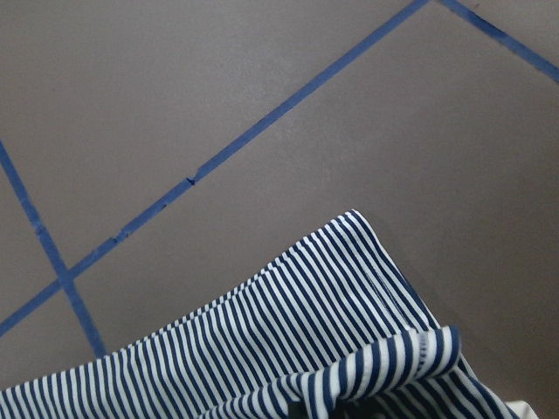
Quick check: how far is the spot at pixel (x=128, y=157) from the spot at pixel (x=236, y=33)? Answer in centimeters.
~14.8 cm.

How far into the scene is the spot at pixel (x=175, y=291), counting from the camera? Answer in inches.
~11.2 in.

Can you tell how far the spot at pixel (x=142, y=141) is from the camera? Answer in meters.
~0.341 m.

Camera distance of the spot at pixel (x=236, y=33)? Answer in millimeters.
~366 mm.

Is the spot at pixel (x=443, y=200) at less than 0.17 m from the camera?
No.

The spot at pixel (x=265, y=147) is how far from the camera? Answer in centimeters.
~31.3 cm.

